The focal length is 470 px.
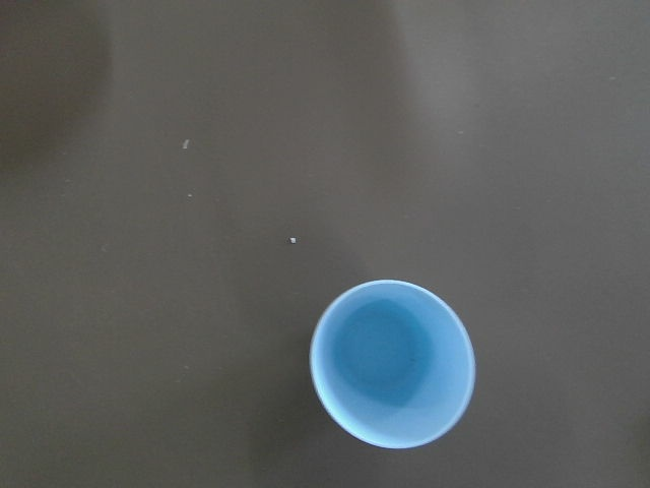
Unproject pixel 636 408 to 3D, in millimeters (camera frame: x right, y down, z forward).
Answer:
(173, 90, 261)

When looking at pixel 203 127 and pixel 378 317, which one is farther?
pixel 203 127

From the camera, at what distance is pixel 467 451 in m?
0.265

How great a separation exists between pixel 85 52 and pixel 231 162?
0.407 ft

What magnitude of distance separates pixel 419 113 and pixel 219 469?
0.241 meters

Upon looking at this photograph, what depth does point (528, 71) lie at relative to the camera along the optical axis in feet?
0.937

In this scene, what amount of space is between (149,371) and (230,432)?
60mm

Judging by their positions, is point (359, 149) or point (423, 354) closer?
point (423, 354)

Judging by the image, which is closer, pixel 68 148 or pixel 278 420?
pixel 278 420

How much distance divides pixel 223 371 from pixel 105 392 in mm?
73

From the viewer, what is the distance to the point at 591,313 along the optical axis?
26.9 cm

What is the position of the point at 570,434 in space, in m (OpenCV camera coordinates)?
(0.136, 0.105, 0.262)

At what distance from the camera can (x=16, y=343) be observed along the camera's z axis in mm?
289

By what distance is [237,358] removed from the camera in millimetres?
279

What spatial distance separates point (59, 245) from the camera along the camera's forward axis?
29.4cm

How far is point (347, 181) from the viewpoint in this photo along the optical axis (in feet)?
0.939

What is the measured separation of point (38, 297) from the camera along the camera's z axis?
0.291 meters

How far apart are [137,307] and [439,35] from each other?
249 millimetres

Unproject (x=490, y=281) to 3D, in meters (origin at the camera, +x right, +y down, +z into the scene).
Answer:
(0.095, 0.020, 0.274)

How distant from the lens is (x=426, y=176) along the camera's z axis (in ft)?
0.928

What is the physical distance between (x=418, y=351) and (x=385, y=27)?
0.649 feet
